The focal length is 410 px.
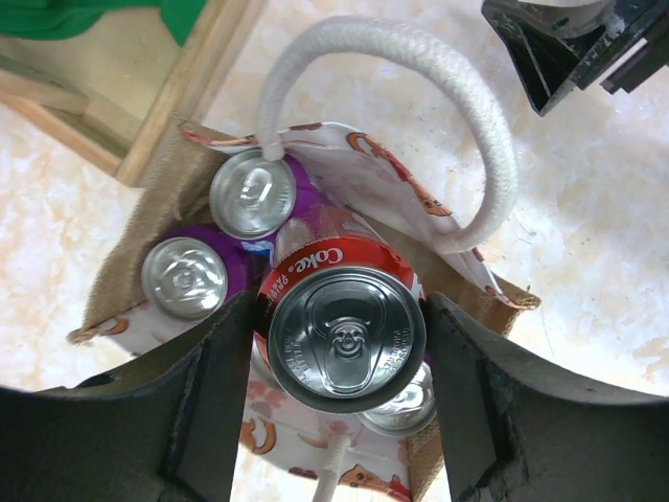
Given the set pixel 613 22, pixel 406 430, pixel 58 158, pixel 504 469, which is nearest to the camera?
pixel 504 469

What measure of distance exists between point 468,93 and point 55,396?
104 millimetres

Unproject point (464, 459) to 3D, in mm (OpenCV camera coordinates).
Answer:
(31, 51, 100)

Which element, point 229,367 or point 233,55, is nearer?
point 229,367

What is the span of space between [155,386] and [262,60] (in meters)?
0.326

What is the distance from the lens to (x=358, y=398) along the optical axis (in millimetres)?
139

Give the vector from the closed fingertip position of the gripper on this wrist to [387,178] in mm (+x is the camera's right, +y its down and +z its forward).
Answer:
(27, -62, 89)

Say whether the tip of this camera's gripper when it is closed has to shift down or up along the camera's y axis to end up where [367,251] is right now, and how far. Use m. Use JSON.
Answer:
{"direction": "up", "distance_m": 0.019}

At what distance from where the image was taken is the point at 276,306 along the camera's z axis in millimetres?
132

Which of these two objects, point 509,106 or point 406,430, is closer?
point 406,430

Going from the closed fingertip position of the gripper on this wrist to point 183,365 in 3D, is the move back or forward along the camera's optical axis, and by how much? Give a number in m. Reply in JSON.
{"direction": "back", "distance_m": 0.066}

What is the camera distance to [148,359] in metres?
0.088

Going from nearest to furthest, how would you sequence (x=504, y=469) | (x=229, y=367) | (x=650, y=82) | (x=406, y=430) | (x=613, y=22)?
(x=504, y=469), (x=229, y=367), (x=613, y=22), (x=406, y=430), (x=650, y=82)

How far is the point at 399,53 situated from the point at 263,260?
0.183 meters

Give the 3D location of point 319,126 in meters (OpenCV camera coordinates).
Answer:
(-0.010, -0.061, 0.199)

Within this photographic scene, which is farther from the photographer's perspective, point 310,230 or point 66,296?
point 66,296

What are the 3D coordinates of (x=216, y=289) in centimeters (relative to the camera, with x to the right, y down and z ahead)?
(-7.5, 2.3, 24.8)

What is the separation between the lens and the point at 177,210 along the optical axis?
237 millimetres

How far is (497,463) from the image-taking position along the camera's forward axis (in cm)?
7.9

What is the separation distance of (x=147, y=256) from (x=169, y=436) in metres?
0.188

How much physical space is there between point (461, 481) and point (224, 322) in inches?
2.93

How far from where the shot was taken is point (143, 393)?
2.57 inches

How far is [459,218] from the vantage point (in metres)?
0.337

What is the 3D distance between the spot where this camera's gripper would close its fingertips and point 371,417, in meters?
0.133

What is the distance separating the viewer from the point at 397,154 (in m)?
0.337

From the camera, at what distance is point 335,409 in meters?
0.139

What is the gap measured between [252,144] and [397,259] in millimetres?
120
